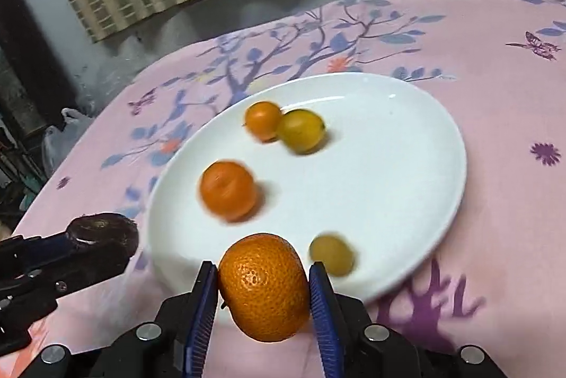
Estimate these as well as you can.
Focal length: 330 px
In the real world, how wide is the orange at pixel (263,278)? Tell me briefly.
Somewhere near 3.1 cm.
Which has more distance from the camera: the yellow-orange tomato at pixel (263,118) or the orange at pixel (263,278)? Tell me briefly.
The yellow-orange tomato is farther.
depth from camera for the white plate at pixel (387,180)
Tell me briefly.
The depth is 22.8 cm.
